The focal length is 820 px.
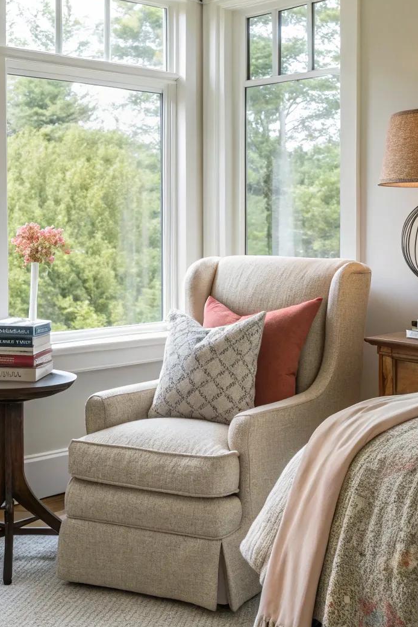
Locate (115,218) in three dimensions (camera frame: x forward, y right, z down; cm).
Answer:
(391, -45, -45)

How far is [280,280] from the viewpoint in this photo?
3228 millimetres

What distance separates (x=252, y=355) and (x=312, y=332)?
0.30 meters

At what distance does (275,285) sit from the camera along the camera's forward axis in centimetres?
323

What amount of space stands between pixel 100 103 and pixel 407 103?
55.9 inches

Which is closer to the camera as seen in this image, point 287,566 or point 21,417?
point 287,566

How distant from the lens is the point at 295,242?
386cm

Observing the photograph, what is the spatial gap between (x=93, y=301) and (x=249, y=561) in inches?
82.7

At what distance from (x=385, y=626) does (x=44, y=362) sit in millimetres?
1774

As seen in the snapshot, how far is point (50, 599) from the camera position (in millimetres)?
2633

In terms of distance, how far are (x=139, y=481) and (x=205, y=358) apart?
50cm

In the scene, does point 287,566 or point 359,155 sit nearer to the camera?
point 287,566

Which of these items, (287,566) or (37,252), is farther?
(37,252)

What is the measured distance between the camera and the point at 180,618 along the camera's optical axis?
2494mm

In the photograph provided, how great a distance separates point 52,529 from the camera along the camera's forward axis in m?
3.06

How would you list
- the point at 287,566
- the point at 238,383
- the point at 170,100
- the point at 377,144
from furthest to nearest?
the point at 170,100 → the point at 377,144 → the point at 238,383 → the point at 287,566

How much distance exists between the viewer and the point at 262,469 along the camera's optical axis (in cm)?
260

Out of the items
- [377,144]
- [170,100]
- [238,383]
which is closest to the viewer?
[238,383]

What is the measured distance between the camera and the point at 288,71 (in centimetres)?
383

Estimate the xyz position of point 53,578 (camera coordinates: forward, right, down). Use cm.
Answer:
(279, -52, 89)

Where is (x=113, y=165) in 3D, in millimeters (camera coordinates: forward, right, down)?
(3889, -455, -703)

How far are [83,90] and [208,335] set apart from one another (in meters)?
1.49

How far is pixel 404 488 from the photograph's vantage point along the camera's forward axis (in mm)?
1652
